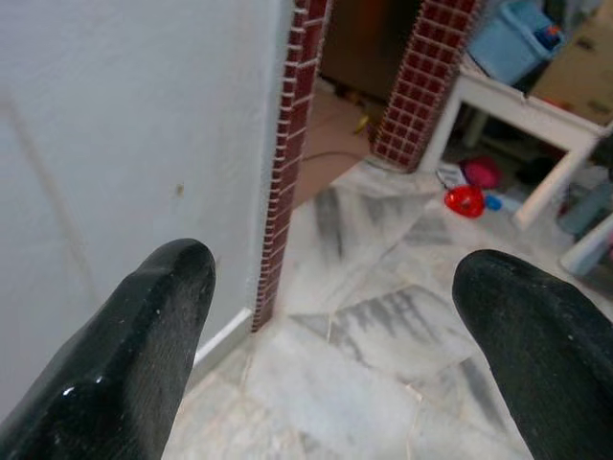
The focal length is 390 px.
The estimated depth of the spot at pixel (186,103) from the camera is 413 millimetres.
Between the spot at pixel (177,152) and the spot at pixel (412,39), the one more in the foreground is the spot at pixel (177,152).
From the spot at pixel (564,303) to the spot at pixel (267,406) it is 818 millimetres.
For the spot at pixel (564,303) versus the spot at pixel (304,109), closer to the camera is the spot at pixel (564,303).
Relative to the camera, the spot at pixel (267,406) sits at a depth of 797 millimetres.
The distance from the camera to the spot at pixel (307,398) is 825 millimetres.
